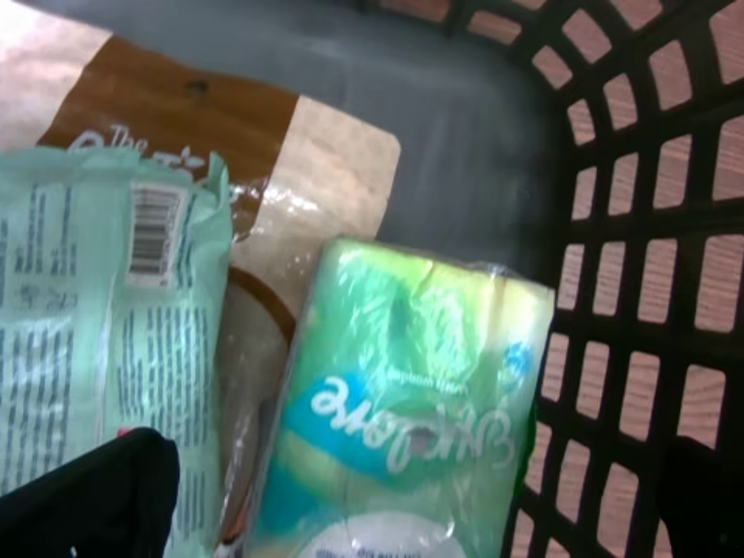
Operator: For a straight-on approach to the green packet seen at (81, 234), what lateral and vertical repositioning does the gripper need first? Use cm.
Robot: 9 left, 2 up
Operator: For alignment with the basket seen at (653, 141), is a left correction of the hand required?
Robot: No
Operator: How far ahead along the tool axis is the green packet seen at (81, 234) from the TCP? Use cm. Number only.
Robot: 6
